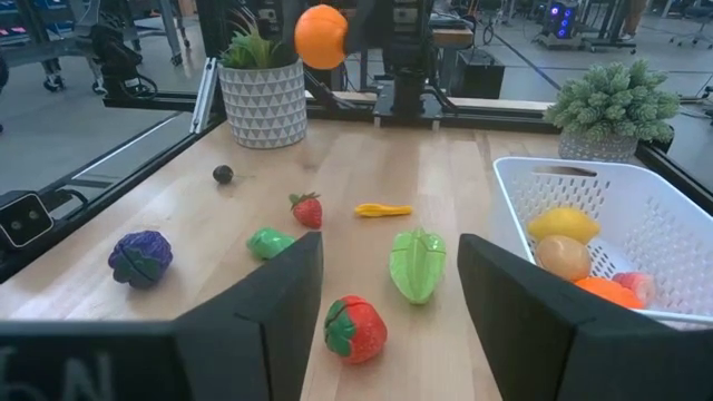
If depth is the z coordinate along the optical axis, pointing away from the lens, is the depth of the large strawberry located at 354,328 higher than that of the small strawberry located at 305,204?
no
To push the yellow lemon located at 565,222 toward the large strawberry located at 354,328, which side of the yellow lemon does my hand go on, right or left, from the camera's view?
right
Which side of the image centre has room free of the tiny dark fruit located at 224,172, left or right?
right
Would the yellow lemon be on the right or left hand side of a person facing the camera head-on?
left
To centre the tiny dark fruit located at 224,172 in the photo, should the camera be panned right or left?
left
